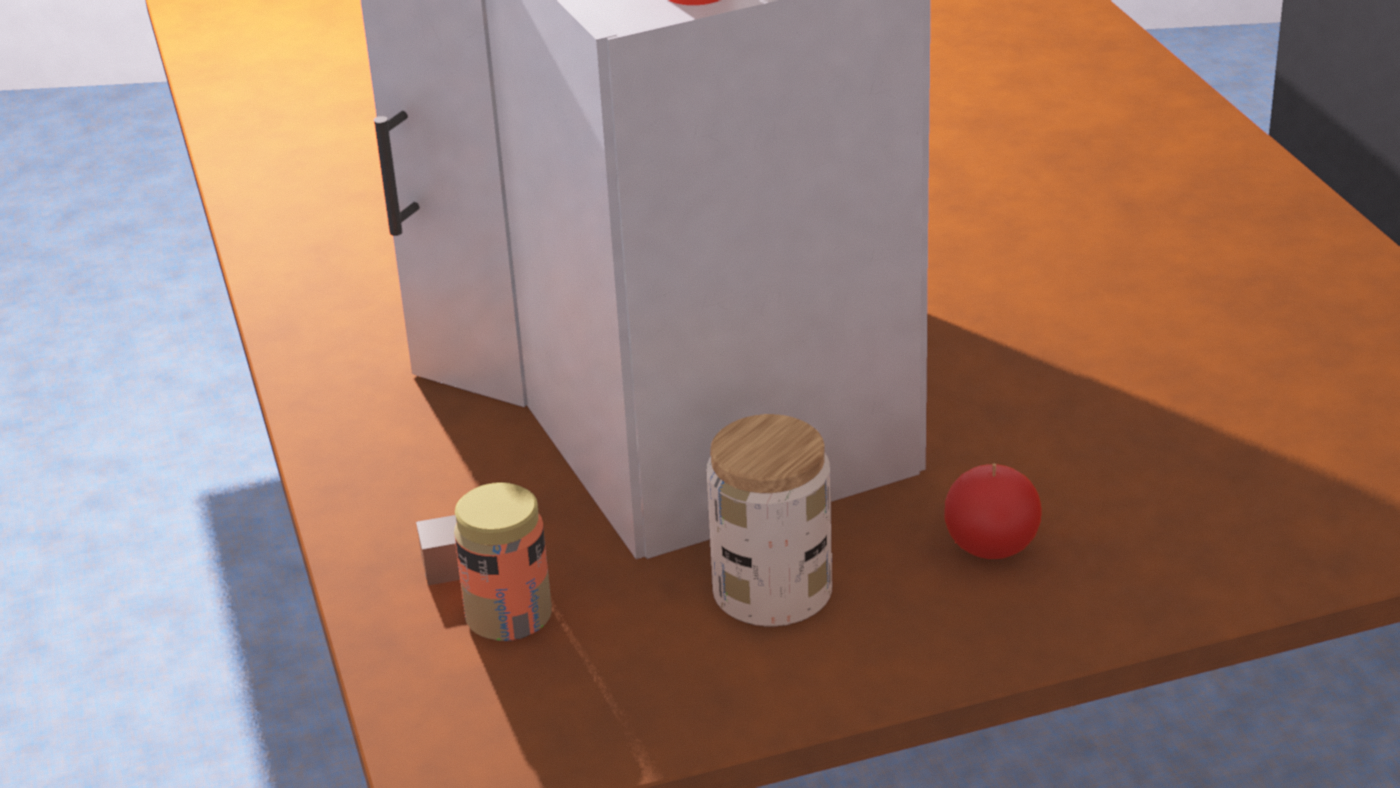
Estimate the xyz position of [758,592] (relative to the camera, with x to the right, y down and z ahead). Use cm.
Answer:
(4.3, 14.6, 168.2)

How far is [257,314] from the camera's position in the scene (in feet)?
6.93

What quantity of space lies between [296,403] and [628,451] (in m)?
0.40

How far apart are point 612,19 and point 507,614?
443 millimetres

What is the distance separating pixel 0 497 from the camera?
3.30 meters

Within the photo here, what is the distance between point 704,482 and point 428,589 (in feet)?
0.75

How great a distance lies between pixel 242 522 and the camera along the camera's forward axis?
10.564 ft

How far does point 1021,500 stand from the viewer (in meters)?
1.72

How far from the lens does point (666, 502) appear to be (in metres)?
1.76

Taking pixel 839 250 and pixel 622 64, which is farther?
pixel 839 250

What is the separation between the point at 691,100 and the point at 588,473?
379 millimetres

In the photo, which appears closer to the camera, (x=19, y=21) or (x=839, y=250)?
(x=839, y=250)

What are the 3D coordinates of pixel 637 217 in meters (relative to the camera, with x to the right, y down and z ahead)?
(-0.044, -0.125, 1.618)

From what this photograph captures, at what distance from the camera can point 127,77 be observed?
14.495ft

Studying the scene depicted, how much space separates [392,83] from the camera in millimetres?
1843

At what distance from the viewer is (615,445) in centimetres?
175.1

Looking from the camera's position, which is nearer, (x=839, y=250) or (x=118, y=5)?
(x=839, y=250)
